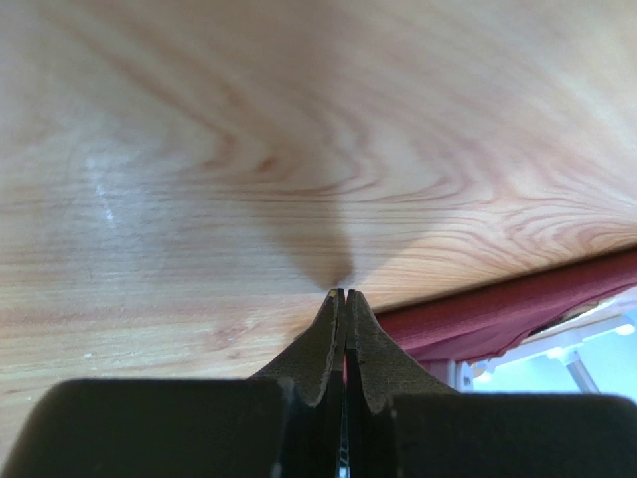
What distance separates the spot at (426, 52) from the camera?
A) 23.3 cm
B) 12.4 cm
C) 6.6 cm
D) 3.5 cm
C
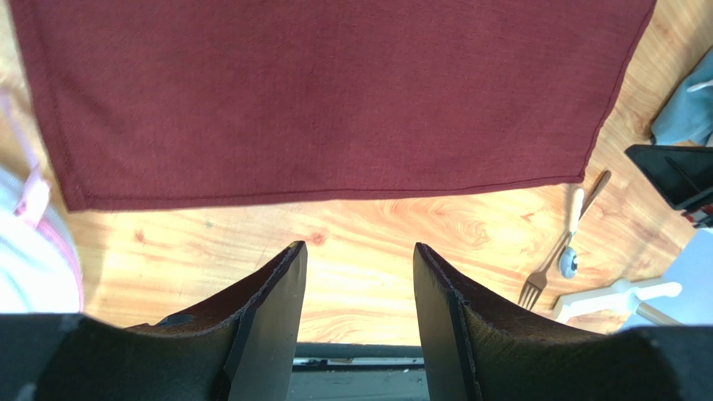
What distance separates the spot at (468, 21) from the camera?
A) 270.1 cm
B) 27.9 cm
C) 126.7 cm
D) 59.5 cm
B
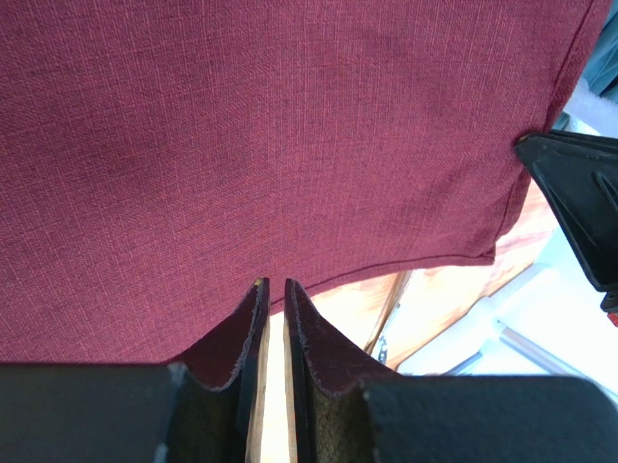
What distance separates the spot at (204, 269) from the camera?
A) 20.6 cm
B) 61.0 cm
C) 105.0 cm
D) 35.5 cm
A
